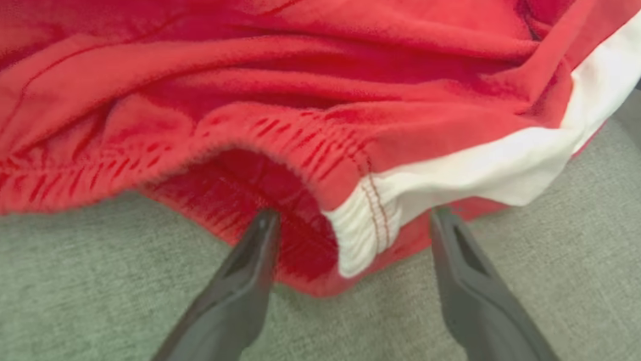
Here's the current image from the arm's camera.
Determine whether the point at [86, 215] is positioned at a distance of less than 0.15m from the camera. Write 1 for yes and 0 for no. 1
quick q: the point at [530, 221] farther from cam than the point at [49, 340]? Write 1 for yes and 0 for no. 1
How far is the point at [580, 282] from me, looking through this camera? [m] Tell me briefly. It's 0.14m away.
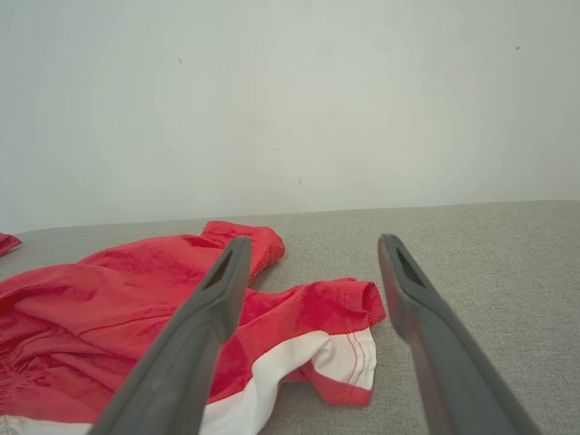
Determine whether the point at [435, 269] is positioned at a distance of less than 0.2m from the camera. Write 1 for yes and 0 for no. 0
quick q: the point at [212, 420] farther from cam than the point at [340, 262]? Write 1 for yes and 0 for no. 0
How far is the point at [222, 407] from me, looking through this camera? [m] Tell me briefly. It's 0.20m away.
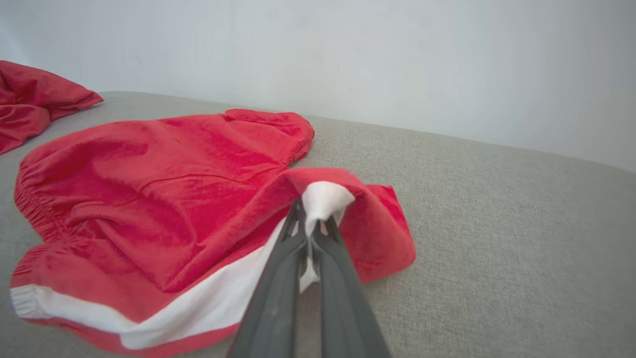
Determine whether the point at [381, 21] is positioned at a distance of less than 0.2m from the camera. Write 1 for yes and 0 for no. 0
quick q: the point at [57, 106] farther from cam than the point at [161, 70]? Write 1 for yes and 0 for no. 0
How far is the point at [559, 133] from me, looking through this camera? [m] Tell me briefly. It's 0.42m away.
